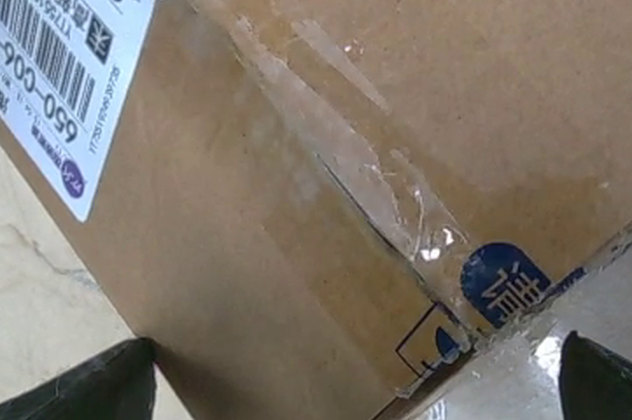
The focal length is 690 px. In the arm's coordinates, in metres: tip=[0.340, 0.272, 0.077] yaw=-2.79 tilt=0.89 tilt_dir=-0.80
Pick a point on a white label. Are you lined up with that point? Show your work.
White label: pixel (44, 23)
Going straight down, the gripper lands at: (357, 352)
Error right in the image ≈ -0.054 m
Error up in the image ≈ 0.069 m
Image right, in the arm's axes = (cos(yaw), sin(yaw)) = (cos(-2.79), sin(-2.79)) = (-0.939, -0.344)
Image up, in the arm's axes = (-sin(yaw), cos(yaw)) = (0.344, -0.939)
Move = error right × image right + error up × image up = -0.054 × (-0.939, -0.344) + 0.069 × (0.344, -0.939) = (0.074, -0.046) m
Target = tip + move = (0.340, 0.272) + (0.074, -0.046) = (0.414, 0.226) m
Distance to move = √(0.074² + (-0.046)²) = 0.087 m
Lined up (within 0.02 m)? 0.087 ≥ 0.02, so no
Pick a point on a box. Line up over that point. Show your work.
Box: pixel (438, 70)
Going straight down, the gripper lands at: (357, 352)
Error right in the image ≈ 0.030 m
Error up in the image ≈ 0.051 m
Image right, in the arm's axes = (cos(yaw), sin(yaw)) = (cos(-2.79), sin(-2.79)) = (-0.939, -0.344)
Image up, in the arm's axes = (-sin(yaw), cos(yaw)) = (0.344, -0.939)
Move = error right × image right + error up × image up = 0.030 × (-0.939, -0.344) + 0.051 × (0.344, -0.939) = (-0.011, -0.058) m
Target = tip + move = (0.340, 0.272) + (-0.011, -0.058) = (0.329, 0.214) m
Distance to move = √((-0.011)² + (-0.058)²) = 0.059 m
Lined up before moving (within 0.02 m)? 0.059 ≥ 0.02, so no
